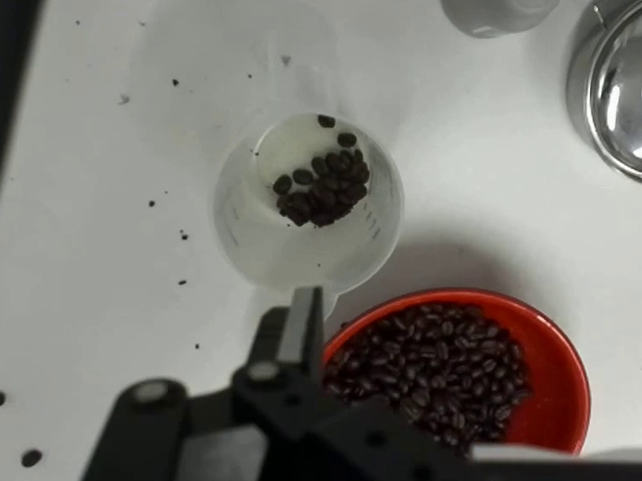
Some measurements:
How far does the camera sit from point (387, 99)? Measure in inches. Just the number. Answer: 13.2
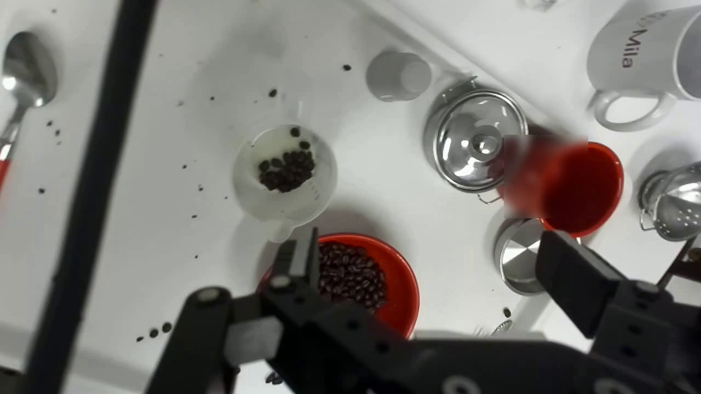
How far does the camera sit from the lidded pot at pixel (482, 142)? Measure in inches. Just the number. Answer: 14.8
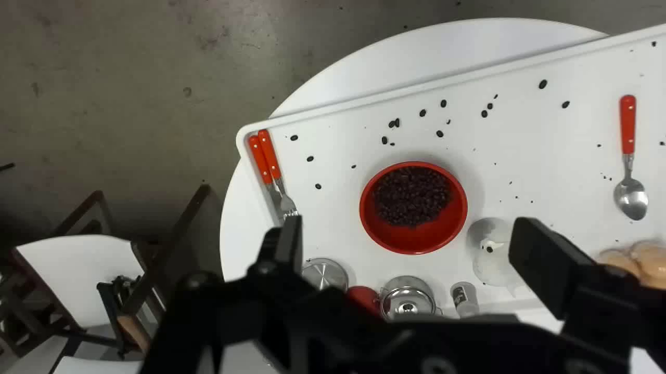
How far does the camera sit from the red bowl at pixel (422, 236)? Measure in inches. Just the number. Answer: 25.5
